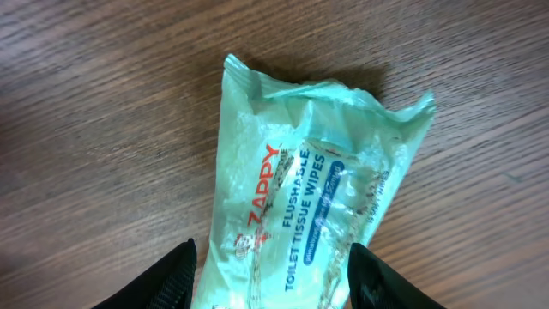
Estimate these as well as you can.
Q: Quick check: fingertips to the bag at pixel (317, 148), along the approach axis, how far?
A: 1.4 centimeters
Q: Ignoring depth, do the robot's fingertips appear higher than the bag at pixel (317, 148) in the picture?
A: No
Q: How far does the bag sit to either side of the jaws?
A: Right by 1.6 centimeters
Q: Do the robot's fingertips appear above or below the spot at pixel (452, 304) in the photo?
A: Above
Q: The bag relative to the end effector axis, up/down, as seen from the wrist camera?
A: Up by 3.4 centimeters
